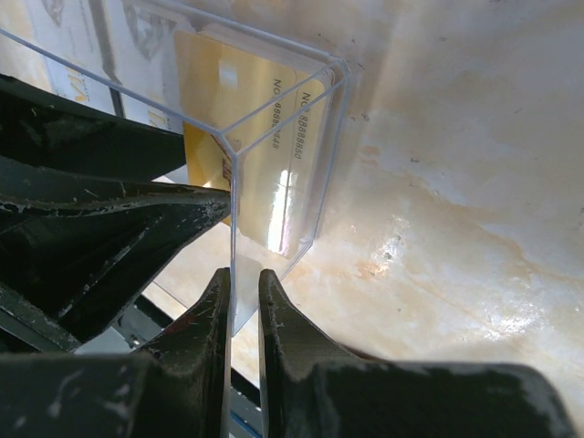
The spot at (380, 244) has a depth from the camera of 6.6 in.
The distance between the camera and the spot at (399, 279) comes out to 6.8 in.
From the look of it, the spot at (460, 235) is 5.7 in from the camera.
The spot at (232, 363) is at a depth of 13.5 in.
